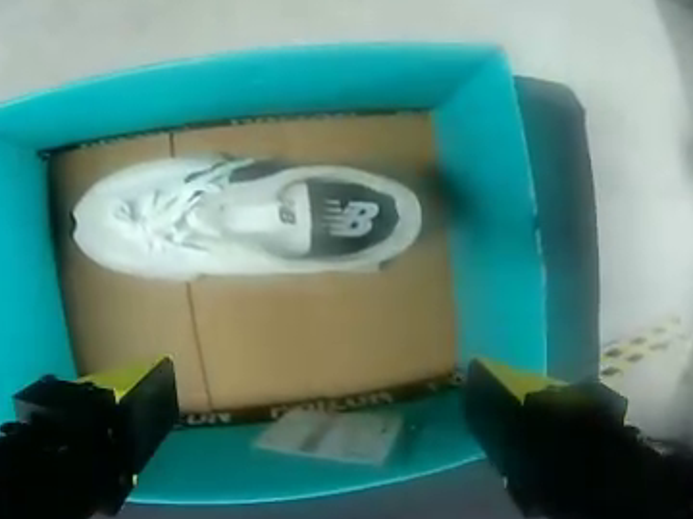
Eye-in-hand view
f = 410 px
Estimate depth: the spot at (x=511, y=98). 24 cm
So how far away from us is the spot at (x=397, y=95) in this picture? 32 cm
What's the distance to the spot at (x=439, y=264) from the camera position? 39 cm
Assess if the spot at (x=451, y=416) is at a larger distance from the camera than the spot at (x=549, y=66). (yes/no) no
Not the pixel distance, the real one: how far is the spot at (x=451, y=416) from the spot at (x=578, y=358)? 24 cm
